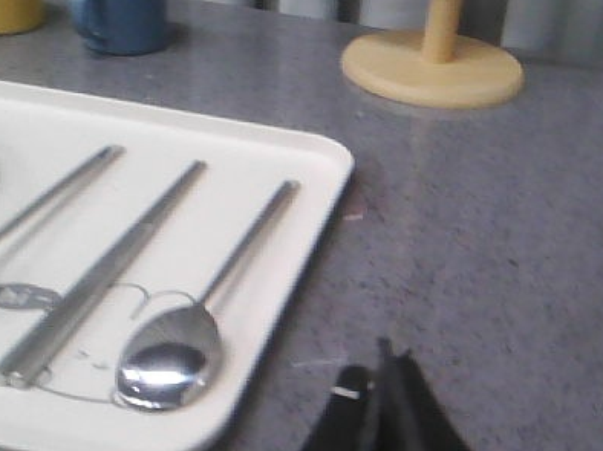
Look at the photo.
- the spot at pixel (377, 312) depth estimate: 14 inches
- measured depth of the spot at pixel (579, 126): 21 inches
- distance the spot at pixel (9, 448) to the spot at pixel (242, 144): 10 inches
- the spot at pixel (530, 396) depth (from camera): 12 inches
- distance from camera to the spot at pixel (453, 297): 14 inches
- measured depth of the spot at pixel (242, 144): 19 inches
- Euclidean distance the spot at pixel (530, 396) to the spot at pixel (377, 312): 3 inches
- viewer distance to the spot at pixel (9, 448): 10 inches
